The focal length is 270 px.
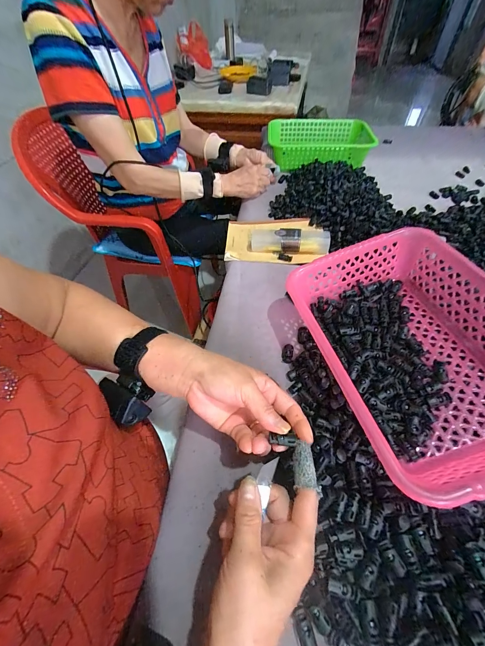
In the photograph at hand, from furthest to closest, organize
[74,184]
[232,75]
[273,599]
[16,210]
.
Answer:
[232,75] → [16,210] → [74,184] → [273,599]

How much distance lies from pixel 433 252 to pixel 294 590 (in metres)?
0.410

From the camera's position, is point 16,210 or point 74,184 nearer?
point 74,184

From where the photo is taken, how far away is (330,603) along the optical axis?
237 millimetres

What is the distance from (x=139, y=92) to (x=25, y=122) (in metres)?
0.312

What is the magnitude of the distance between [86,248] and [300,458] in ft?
4.549

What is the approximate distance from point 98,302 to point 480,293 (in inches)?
18.08

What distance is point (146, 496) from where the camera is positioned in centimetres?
28.0

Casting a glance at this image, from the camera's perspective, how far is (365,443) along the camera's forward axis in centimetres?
31.0

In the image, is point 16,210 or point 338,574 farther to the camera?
point 16,210

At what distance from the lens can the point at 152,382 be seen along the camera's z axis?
302 millimetres

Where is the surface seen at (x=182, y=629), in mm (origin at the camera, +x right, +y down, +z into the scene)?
(-52, 264, 236)

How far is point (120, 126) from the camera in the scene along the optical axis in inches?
22.88

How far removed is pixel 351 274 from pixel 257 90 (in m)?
1.632

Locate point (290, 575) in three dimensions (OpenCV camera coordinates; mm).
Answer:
(34, 183, 198)

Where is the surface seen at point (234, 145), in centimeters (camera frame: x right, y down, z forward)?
(-2.4, -50.9, 78.8)

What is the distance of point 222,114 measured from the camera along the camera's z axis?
147.3 centimetres

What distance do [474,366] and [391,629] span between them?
282 millimetres

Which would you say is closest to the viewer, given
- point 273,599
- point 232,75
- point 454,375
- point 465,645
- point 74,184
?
point 273,599

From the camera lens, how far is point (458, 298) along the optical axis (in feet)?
1.176

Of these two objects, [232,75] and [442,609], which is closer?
[442,609]

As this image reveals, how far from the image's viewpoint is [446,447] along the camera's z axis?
0.985 ft

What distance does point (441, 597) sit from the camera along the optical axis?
0.753ft
